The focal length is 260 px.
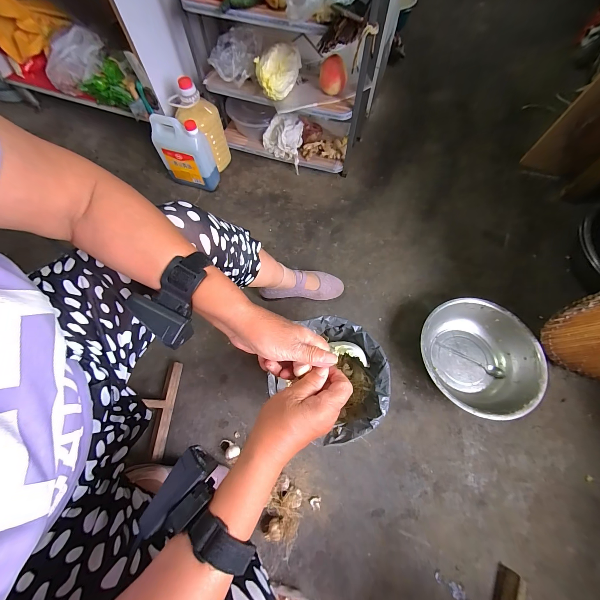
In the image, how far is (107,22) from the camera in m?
0.883

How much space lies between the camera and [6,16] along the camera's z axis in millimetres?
825

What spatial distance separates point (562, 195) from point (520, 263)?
34.3cm

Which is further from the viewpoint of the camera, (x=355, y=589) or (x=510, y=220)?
(x=510, y=220)

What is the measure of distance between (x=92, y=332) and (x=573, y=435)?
39.32 inches

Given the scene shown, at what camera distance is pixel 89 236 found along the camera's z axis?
0.262 m

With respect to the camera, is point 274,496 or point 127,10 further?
point 127,10

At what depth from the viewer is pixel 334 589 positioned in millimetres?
522

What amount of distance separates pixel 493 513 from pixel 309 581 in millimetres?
416

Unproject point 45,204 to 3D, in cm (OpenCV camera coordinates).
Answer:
(-21.8, -8.2, 22.4)

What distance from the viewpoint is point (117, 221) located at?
0.259 m

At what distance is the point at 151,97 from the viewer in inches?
31.53

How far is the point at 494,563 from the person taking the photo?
0.535m

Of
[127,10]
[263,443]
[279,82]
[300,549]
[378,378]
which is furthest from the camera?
[127,10]

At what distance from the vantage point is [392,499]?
57.9cm

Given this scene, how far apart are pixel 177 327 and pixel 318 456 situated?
1.688ft

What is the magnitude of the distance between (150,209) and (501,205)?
1.071 metres

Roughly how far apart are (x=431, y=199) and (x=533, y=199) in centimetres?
34.4

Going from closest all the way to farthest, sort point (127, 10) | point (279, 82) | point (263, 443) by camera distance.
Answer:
point (263, 443) < point (279, 82) < point (127, 10)

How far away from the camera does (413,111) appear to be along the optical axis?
1082 millimetres

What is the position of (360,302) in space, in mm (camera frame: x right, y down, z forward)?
(177, 7, 762)

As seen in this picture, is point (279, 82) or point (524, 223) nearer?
point (279, 82)

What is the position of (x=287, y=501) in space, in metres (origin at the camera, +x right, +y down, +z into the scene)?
(-0.025, 0.416, 0.539)
